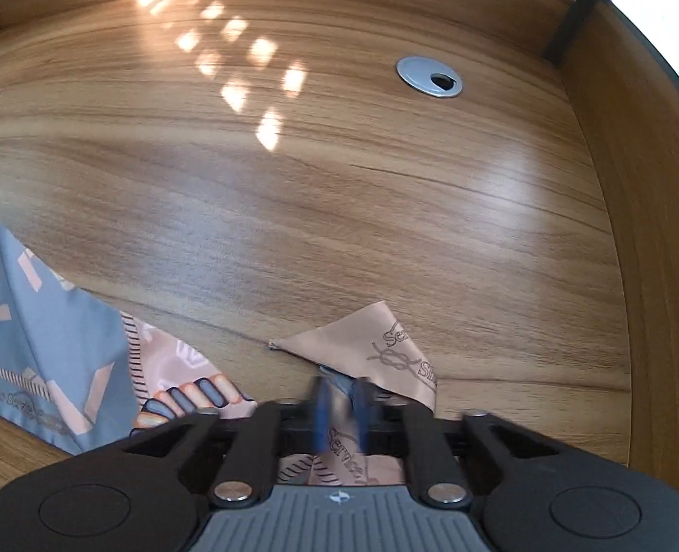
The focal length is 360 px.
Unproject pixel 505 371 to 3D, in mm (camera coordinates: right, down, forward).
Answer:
(100, 57, 197)

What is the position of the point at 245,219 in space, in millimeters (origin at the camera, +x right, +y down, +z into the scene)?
(-57, -35, 214)

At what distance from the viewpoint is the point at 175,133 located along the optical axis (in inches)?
9.23

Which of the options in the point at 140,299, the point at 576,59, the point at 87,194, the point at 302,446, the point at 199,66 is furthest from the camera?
the point at 576,59

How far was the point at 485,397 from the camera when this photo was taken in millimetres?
190

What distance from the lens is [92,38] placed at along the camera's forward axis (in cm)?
28.4

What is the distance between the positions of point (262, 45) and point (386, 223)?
22.1 centimetres

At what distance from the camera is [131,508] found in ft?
0.144

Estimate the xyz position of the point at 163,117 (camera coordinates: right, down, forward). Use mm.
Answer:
(-136, -125, 240)

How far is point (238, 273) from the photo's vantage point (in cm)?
20.0

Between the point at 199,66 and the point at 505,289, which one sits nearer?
the point at 505,289

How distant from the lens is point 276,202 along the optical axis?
0.221 metres

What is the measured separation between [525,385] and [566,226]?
13.8cm

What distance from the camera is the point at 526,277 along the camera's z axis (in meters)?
0.224

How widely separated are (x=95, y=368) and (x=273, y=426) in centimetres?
15.2

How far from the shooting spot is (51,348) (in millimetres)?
166

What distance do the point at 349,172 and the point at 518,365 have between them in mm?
165

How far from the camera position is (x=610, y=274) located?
239mm

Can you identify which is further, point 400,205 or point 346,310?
point 400,205

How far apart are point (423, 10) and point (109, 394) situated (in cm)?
49.6

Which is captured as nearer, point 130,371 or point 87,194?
point 130,371

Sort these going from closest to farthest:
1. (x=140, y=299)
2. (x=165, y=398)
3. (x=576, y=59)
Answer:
(x=165, y=398) → (x=140, y=299) → (x=576, y=59)

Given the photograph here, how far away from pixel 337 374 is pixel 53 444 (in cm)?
17.6
